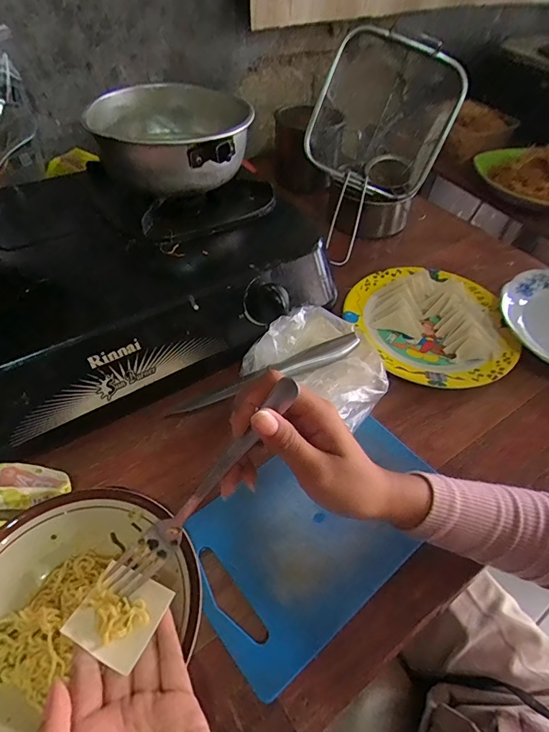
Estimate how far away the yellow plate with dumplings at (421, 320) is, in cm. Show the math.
Edge pixels: (343, 318), (522, 347)
Physical size ≈ 23.7 cm
Size in the image = √((522 - 343)² + (347 - 318)²) = 181 px
Focal length ≈ 420 px
Distance = focal length × physical size / size in the image = 420 × 23.7 / 181 = 55.0 cm
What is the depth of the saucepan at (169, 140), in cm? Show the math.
Edge pixels: (82, 120), (254, 120)
Physical size ≈ 21.1 cm
Size in the image = 254 - 82 = 172 px
Distance = focal length × physical size / size in the image = 420 × 21.1 / 172 = 51.5 cm
